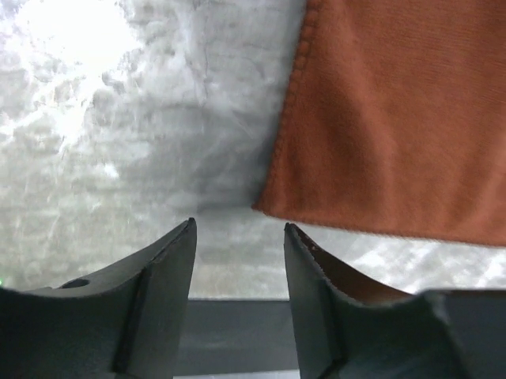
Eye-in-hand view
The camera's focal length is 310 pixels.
What about the rust-brown towel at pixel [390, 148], within 0.2 m of the jaw tips?
Answer: yes
After going 0.04 m forward, am I still short of the stitched hem at pixel [296, 74]?
Answer: no
State whether the stitched hem at pixel [296, 74] appears left or right of the gripper.
Answer: right
